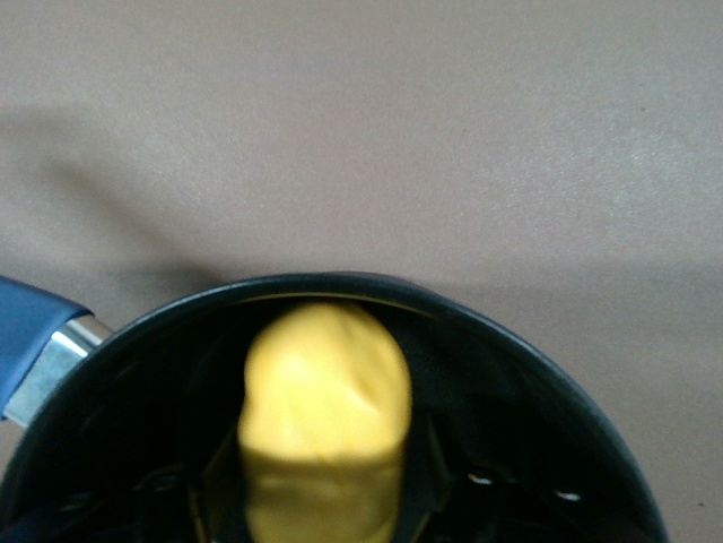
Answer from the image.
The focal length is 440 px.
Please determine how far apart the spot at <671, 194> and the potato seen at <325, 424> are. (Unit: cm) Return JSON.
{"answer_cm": 15.9}
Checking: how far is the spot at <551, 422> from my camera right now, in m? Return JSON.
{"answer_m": 0.133}
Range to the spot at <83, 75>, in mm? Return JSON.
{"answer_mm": 184}
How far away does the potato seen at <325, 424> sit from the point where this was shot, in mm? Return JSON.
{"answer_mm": 130}
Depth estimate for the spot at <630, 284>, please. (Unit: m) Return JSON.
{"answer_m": 0.176}
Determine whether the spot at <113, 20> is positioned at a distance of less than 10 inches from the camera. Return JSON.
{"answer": true}
